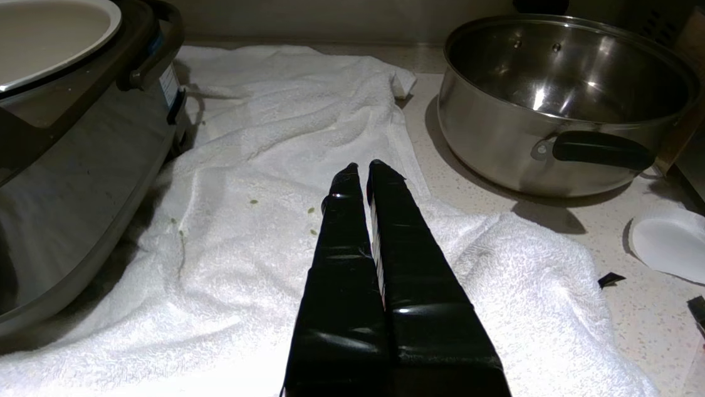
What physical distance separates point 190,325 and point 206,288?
3.6cm

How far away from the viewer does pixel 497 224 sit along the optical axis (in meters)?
0.314

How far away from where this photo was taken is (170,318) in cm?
31.5

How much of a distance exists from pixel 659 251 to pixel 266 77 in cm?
49.5

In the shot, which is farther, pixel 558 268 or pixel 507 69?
pixel 507 69

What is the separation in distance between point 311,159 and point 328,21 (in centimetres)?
27.9

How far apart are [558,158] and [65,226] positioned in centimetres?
35.6

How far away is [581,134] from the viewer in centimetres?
30.2

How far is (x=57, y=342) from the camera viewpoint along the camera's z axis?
30.2cm

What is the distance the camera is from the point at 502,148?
0.384 metres

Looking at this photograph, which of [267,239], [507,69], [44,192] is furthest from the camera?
[507,69]

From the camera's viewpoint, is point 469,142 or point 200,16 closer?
point 469,142

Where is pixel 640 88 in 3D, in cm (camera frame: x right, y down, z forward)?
(30.1, -11.5, 42.5)

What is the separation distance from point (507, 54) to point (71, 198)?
47.9 centimetres

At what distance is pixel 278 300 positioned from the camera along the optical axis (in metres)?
0.329

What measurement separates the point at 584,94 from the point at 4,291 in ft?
1.886

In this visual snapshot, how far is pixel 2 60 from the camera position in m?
0.415

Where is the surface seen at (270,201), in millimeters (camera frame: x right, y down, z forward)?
(-84, 2, 408)

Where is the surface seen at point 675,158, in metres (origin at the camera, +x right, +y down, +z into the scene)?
(0.333, -0.041, 0.422)

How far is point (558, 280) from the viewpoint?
279 millimetres

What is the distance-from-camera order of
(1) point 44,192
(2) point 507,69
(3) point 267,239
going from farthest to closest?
(2) point 507,69 → (3) point 267,239 → (1) point 44,192

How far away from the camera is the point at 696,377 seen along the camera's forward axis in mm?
293

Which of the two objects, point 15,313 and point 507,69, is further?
point 507,69
